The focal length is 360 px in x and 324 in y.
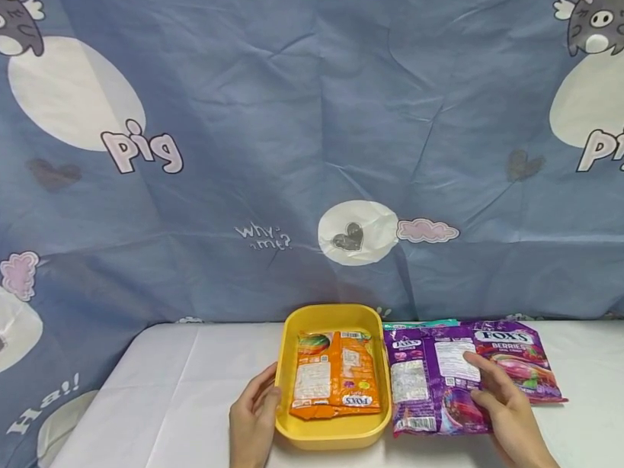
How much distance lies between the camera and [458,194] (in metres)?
0.476

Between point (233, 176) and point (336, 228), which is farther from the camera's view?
point (336, 228)

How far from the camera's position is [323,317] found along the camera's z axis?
25.01 inches

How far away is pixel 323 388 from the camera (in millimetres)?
554

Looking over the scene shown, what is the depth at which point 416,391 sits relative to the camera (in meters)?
0.466

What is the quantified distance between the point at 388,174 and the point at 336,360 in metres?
0.338

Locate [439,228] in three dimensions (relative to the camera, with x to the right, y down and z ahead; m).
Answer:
(0.187, -0.008, 0.521)

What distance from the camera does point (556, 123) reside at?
41.6 centimetres

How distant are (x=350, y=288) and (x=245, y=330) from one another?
25.4 cm

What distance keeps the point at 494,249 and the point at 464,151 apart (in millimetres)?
203

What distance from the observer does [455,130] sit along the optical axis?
422mm

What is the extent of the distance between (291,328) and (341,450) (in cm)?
20.4

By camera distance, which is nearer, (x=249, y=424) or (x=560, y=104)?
(x=560, y=104)

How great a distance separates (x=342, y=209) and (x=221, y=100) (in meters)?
0.212

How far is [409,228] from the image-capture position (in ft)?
1.754

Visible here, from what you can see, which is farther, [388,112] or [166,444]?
[166,444]

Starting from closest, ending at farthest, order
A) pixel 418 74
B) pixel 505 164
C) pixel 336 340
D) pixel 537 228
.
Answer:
pixel 418 74, pixel 505 164, pixel 537 228, pixel 336 340

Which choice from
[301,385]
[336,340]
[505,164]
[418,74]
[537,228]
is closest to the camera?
[418,74]

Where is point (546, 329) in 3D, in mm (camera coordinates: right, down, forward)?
(414, 188, 613)

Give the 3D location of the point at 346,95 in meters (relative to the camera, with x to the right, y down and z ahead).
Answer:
(0.040, -0.176, 0.412)

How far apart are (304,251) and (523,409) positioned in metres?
0.355

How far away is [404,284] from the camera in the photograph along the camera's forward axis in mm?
607

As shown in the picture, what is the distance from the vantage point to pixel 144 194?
529 millimetres
